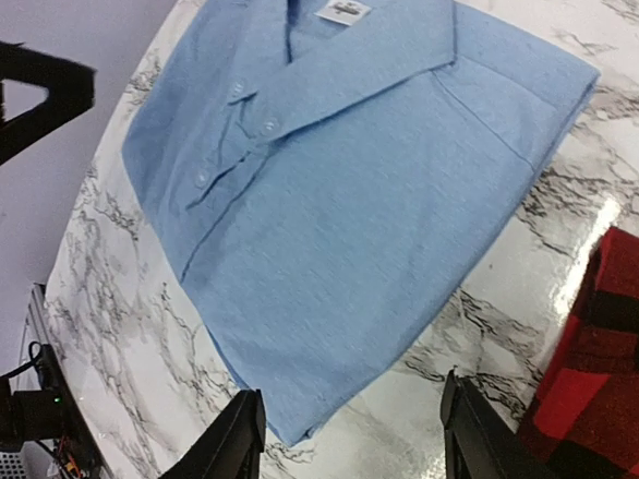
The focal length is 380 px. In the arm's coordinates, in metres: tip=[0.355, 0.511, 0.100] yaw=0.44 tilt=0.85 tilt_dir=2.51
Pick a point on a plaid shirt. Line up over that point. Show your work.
Plaid shirt: pixel (612, 416)
Where the gripper would land: (428, 368)
Offset right in the picture ≈ 0.080 m
Offset up in the picture ≈ -0.017 m
Picture right, in the arm's axes = (cos(yaw), sin(yaw)) = (cos(0.44), sin(0.44)) = (0.905, 0.426)
Picture up, in the arm's axes = (-sin(yaw), cos(yaw)) = (-0.426, 0.905)
Move = offset right × picture right + offset up × picture up = 0.080 × (0.905, 0.426) + (-0.017) × (-0.426, 0.905) = (0.080, 0.019) m
Target = tip + move = (0.355, 0.511) + (0.080, 0.019) = (0.435, 0.530) m
Distance to move = √(0.080² + 0.019²) = 0.082 m
Lined up already (within 0.02 m)? 0.082 ≥ 0.02, so no
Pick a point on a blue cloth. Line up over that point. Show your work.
Blue cloth: pixel (325, 170)
Where the gripper would land: (428, 368)
Offset right in the picture ≈ -0.038 m
Offset up in the picture ≈ 0.096 m
Picture right, in the arm's axes = (cos(yaw), sin(yaw)) = (cos(0.44), sin(0.44)) = (0.905, 0.426)
Picture up, in the arm's axes = (-sin(yaw), cos(yaw)) = (-0.426, 0.905)
Move = offset right × picture right + offset up × picture up = -0.038 × (0.905, 0.426) + 0.096 × (-0.426, 0.905) = (-0.075, 0.071) m
Target = tip + move = (0.355, 0.511) + (-0.075, 0.071) = (0.280, 0.582) m
Distance to move = √((-0.075)² + 0.071²) = 0.103 m
Lined up already (within 0.02 m)? 0.103 ≥ 0.02, so no
